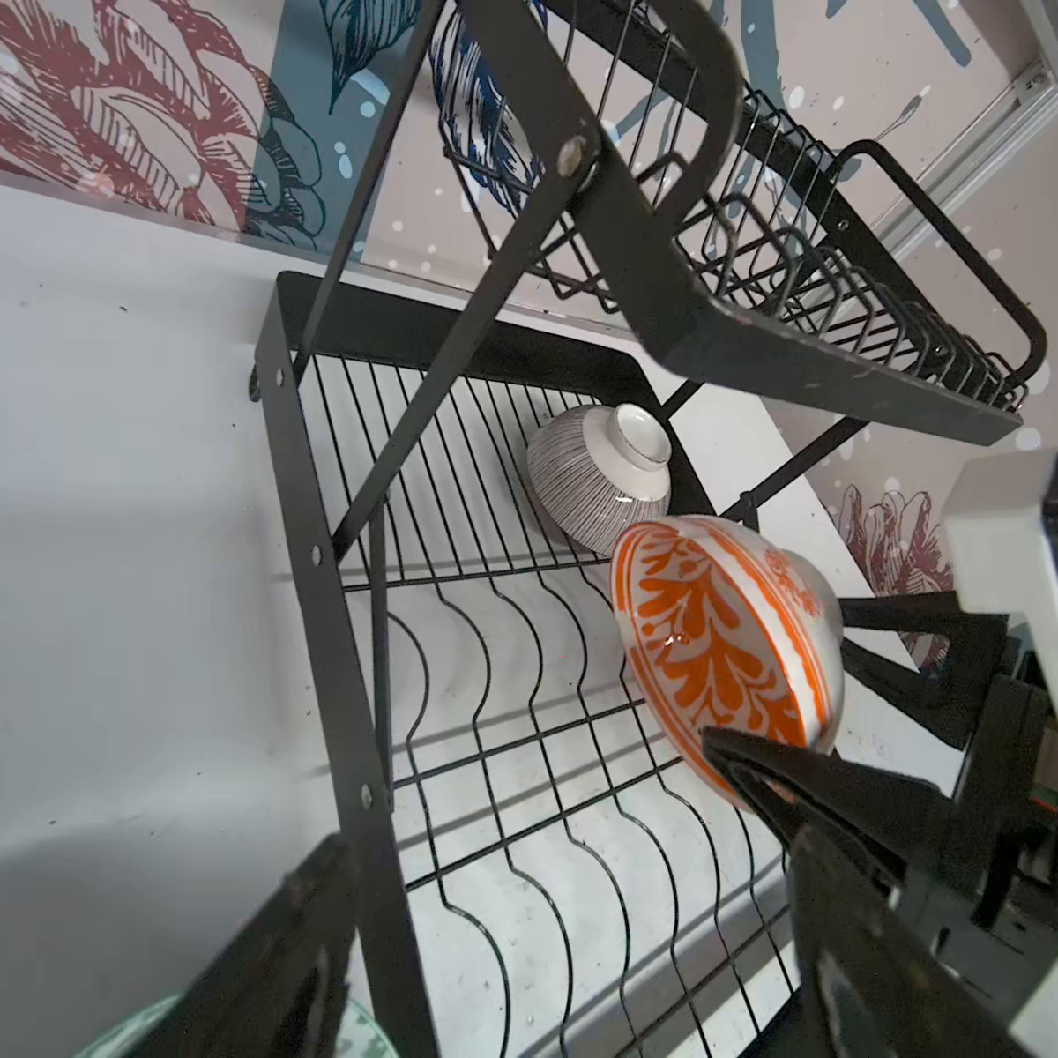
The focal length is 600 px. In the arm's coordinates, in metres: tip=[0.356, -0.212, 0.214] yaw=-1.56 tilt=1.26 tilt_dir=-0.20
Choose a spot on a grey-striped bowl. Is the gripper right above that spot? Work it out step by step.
Grey-striped bowl: pixel (597, 477)
Going straight down, the gripper lands at: (267, 991)
Offset right in the image ≈ 0.109 m
Offset up in the image ≈ 0.246 m
Image right, in the arm's axes = (cos(yaw), sin(yaw)) = (cos(-1.56), sin(-1.56)) = (0.011, -1.000)
Image up, in the arm's axes = (-sin(yaw), cos(yaw)) = (1.000, 0.011)
Move = offset right × image right + offset up × image up = 0.109 × (0.011, -1.000) + 0.246 × (1.000, 0.011) = (0.247, -0.106) m
Target = tip + move = (0.356, -0.212) + (0.247, -0.106) = (0.603, -0.318) m
Distance to move = √(0.247² + (-0.106)²) = 0.269 m
Lined up (within 0.02 m)? 0.269 ≥ 0.02, so no
